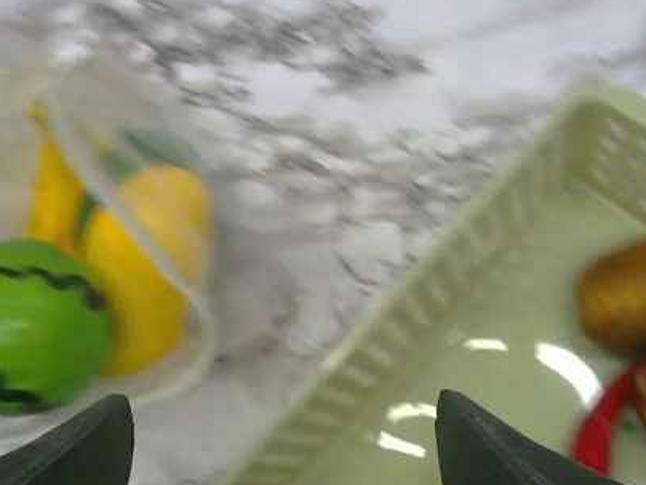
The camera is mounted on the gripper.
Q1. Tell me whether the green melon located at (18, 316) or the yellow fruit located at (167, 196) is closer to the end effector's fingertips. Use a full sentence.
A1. Checking the green melon located at (18, 316) against the yellow fruit located at (167, 196), the one nearer my gripper is the green melon.

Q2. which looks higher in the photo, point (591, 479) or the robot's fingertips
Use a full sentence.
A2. In the photo, the robot's fingertips appear higher than point (591, 479).

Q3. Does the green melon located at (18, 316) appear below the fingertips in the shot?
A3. No.

